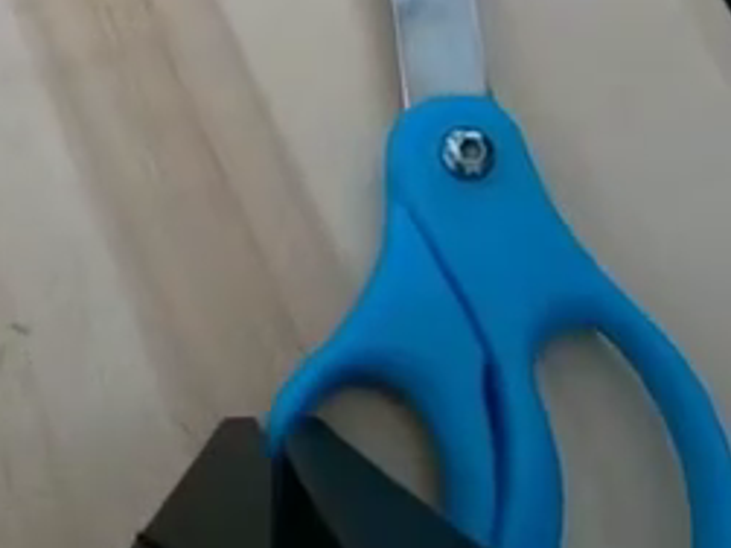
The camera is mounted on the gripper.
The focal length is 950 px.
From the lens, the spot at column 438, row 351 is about 4in away.
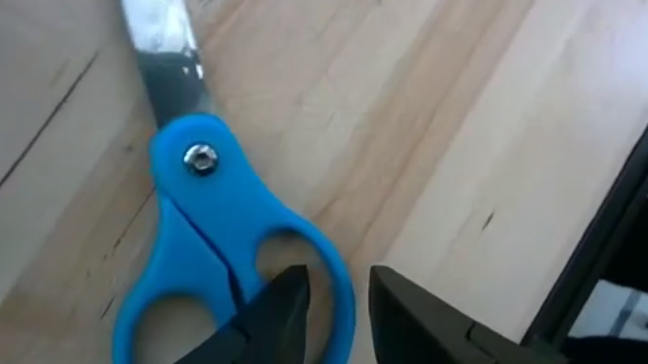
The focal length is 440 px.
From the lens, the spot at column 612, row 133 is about 5in away.
